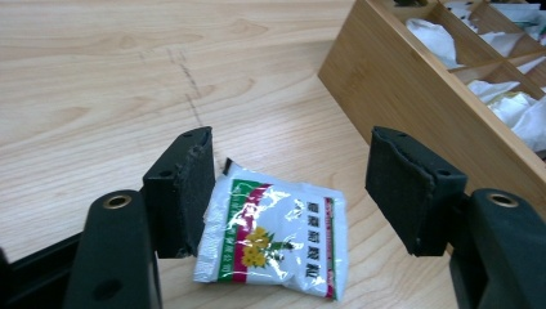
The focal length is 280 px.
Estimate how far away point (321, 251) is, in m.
0.147
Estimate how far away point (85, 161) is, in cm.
14.9
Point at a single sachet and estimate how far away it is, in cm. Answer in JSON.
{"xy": [274, 237], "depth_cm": 14.5}
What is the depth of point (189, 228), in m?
0.079
